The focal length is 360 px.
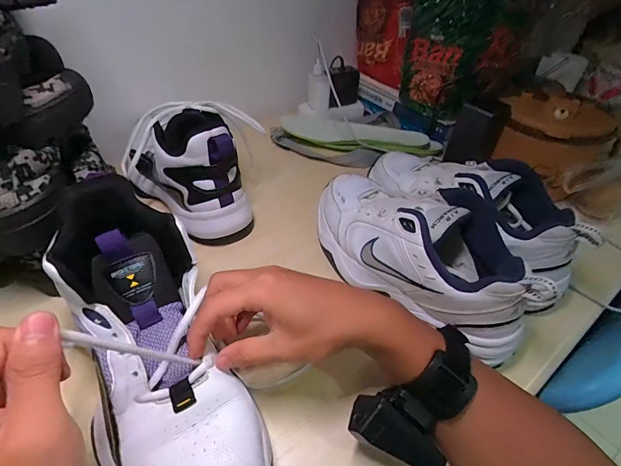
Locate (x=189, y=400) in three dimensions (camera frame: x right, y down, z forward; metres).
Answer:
(-0.084, 0.117, 0.250)

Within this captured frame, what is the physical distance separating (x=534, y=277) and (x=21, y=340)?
0.336 meters

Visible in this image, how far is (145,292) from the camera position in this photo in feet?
0.941

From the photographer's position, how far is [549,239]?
0.338 metres

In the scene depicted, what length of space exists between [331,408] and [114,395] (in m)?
0.173

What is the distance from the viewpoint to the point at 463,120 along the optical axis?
504mm

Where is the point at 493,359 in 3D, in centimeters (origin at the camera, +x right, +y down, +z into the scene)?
(16.5, 11.4, 32.3)

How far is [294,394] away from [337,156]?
0.400 meters

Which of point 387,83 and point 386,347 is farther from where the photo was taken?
point 387,83

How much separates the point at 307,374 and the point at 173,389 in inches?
4.87

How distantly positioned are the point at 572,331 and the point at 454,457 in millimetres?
232

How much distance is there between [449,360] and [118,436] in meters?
0.237

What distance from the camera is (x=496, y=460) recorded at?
0.799 ft

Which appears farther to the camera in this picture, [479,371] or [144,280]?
[144,280]

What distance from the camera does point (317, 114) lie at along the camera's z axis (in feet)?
2.218

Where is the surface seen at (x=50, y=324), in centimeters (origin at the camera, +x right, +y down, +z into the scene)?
(-13.2, 4.6, 18.2)

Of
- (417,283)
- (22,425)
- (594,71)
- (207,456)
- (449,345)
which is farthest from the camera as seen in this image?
(594,71)

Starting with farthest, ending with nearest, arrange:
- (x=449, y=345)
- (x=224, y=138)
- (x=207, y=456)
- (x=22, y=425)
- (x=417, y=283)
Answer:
1. (x=224, y=138)
2. (x=417, y=283)
3. (x=449, y=345)
4. (x=207, y=456)
5. (x=22, y=425)

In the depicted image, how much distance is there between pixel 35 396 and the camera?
0.162 metres

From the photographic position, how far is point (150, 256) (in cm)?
29.3

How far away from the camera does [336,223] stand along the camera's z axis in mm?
424

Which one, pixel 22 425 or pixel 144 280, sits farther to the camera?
pixel 144 280

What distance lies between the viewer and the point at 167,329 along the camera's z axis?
0.938ft
